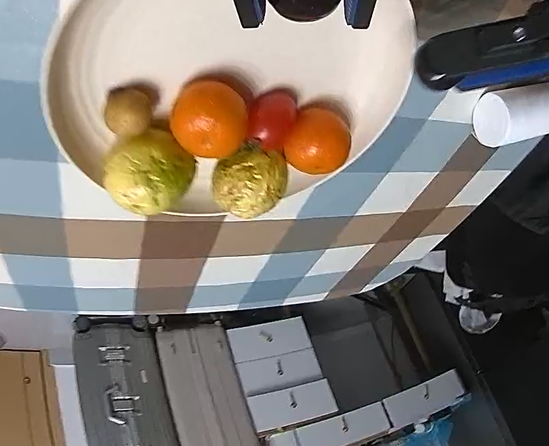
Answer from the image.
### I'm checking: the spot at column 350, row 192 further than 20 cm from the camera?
Yes.

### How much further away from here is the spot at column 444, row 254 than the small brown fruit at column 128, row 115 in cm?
68.0 cm.

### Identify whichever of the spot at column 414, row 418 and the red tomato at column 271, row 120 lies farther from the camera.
The spot at column 414, row 418.

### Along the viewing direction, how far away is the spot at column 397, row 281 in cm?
215.9 cm.

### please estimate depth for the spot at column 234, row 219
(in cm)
34.8 cm.

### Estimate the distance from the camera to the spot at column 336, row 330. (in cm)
231.1 cm.

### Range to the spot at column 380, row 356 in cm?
228.1 cm.

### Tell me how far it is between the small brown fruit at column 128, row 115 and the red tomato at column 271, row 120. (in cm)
7.7 cm.

